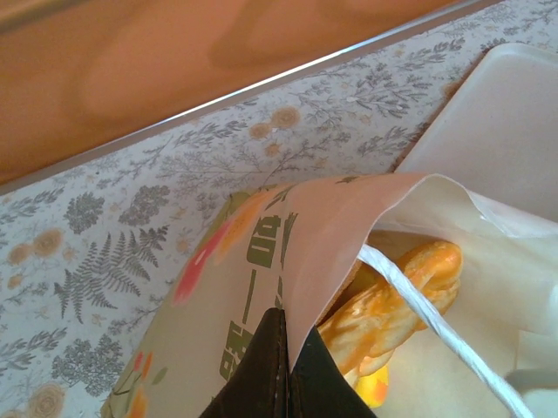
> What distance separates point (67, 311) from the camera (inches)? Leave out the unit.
15.5
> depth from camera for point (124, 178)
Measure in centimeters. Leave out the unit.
47.2
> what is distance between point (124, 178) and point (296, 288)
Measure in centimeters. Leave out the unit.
44.5
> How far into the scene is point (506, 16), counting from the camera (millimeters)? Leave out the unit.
482
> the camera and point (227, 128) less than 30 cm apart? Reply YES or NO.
NO
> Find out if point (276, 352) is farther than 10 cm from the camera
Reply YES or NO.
NO
